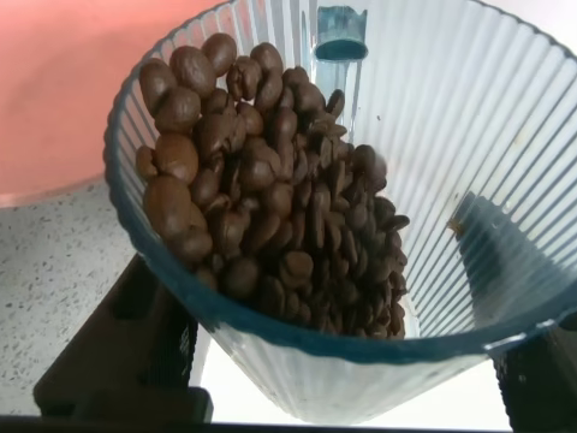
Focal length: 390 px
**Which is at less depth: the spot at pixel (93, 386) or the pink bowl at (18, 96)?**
the spot at pixel (93, 386)

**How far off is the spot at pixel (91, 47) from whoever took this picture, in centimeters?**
It's 12.1 cm away.

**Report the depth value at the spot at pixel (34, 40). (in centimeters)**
Somewhere near 11.6 cm.

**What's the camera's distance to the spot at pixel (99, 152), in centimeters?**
It's about 10.4 cm away.

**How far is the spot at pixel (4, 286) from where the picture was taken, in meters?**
Close to 0.177 m.

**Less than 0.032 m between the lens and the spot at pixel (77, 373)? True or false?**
False.

